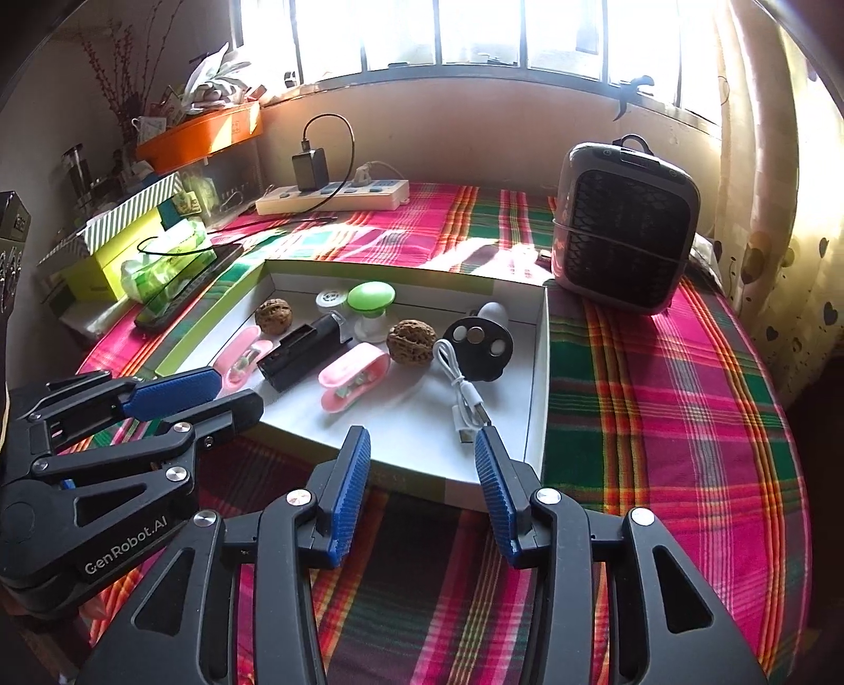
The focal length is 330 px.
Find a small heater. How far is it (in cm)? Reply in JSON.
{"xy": [625, 217], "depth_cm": 18.7}
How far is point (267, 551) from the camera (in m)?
0.056
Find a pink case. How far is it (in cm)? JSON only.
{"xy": [364, 364], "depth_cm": 18.3}
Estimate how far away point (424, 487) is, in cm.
13.3
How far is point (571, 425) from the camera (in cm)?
17.2
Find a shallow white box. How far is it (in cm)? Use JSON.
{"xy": [420, 457], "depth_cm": 16.5}
